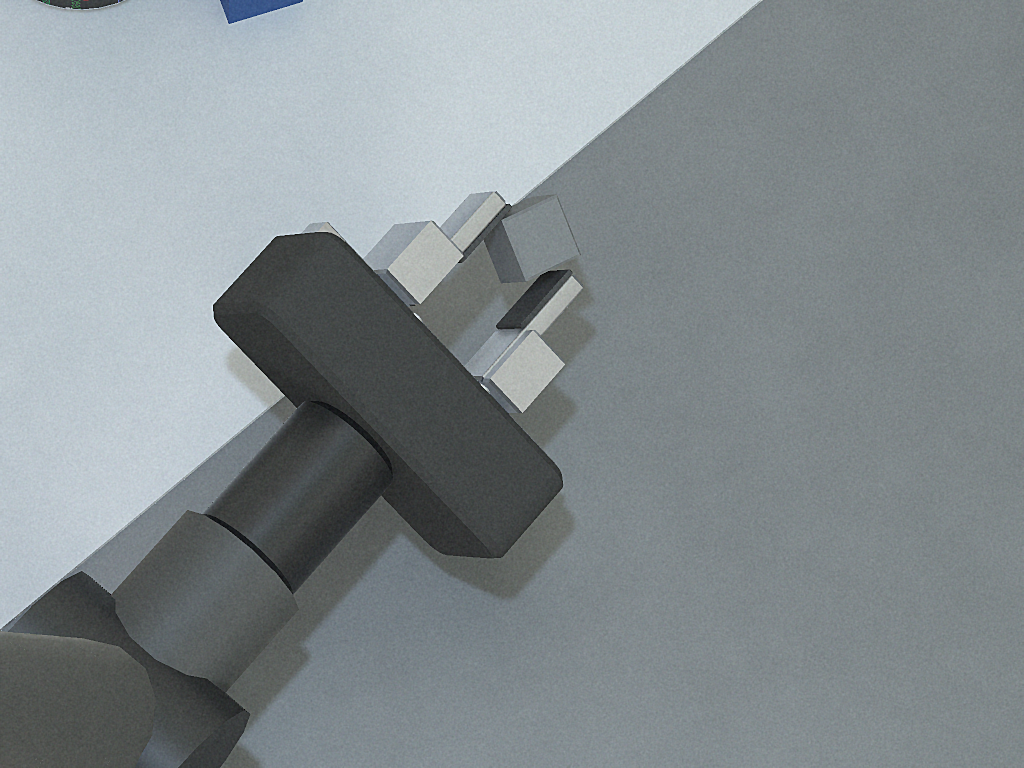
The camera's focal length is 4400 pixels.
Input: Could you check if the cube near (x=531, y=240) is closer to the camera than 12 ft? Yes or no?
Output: yes
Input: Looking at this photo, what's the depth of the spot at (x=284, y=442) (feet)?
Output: 4.8 ft
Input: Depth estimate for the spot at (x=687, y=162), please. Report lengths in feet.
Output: 5.3 ft
